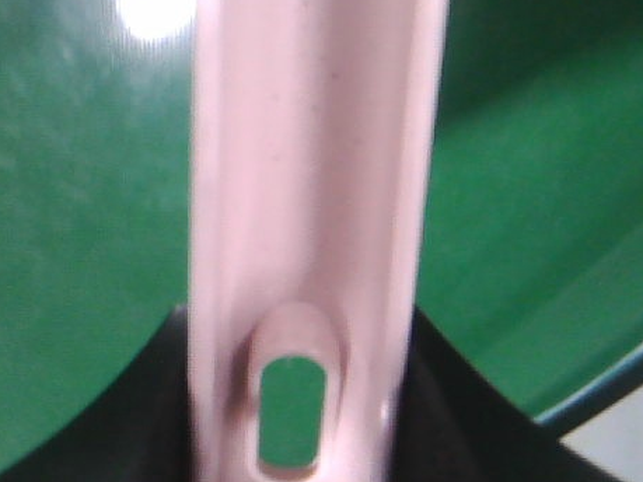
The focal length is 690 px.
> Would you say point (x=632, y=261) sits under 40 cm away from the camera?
Yes
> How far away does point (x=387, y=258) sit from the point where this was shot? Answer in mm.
104
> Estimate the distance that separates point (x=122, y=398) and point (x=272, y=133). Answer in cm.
4.5
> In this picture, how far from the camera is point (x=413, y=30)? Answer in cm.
10.0
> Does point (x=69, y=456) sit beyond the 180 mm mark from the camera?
No
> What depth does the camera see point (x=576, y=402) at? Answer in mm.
236
